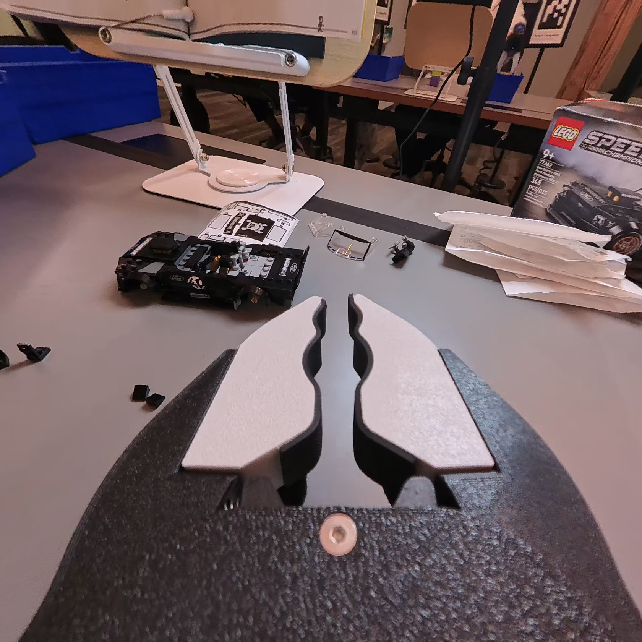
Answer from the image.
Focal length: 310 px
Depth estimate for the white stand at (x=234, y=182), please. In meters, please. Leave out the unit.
0.447

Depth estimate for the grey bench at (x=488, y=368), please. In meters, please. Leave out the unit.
0.239

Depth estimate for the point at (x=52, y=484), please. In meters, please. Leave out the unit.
0.172

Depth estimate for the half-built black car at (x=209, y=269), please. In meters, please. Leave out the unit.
0.289

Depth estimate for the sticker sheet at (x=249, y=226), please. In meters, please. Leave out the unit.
0.358

